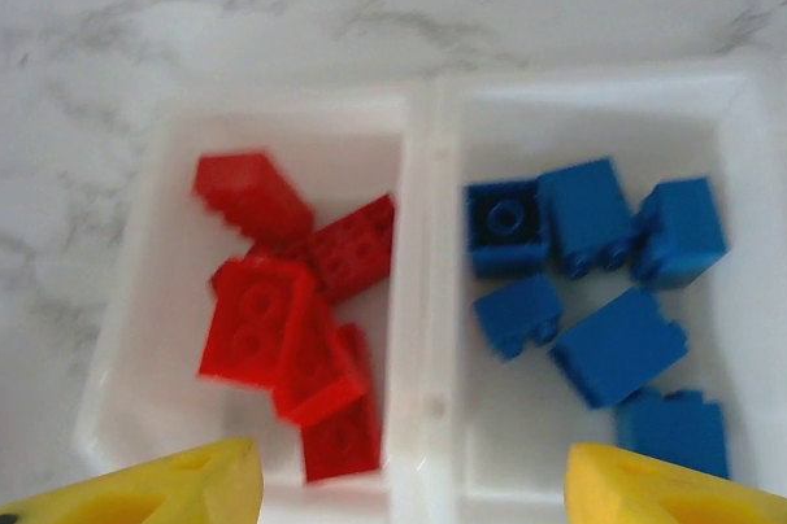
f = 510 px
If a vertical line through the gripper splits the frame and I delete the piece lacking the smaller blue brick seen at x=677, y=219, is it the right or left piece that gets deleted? left
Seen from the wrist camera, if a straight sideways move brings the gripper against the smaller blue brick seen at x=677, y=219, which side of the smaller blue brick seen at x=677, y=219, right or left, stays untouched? right
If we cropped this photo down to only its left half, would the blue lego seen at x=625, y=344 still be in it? no
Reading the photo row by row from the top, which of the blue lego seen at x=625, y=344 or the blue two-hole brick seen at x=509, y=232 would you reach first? the blue two-hole brick
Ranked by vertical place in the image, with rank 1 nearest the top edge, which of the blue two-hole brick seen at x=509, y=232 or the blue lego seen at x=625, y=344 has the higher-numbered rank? the blue lego
